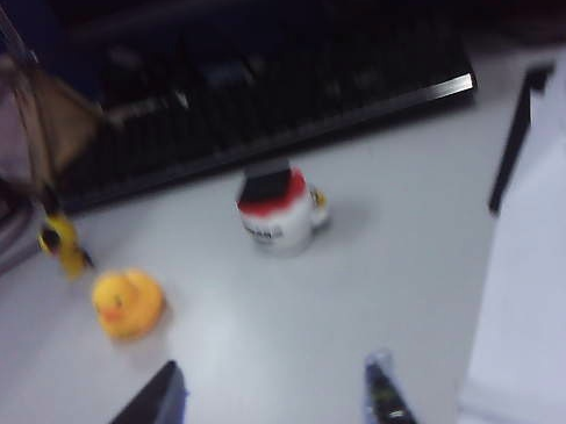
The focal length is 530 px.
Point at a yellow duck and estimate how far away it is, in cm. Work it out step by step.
Pixel: (127, 297)
Endpoints: (123, 271), (134, 338)
Size in pixels = sqrt((134 - 123)^2 + (338 - 271)^2) = 68 px
Real size ≈ 4.7 cm
Depth = focal length * real size / size in pixels = 530 * 4.7 / 68 = 36.6 cm
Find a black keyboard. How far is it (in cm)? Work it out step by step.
Pixel: (293, 99)
Endpoints: (73, 162), (463, 49)
Size in pixels = sqrt((463 - 73)^2 + (162 - 49)^2) = 406 px
Real size ≈ 43.1 cm
Depth = focal length * real size / size in pixels = 530 * 43.1 / 406 = 56.3 cm
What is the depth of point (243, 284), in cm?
37.6
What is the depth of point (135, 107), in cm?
67.3
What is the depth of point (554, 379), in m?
0.25
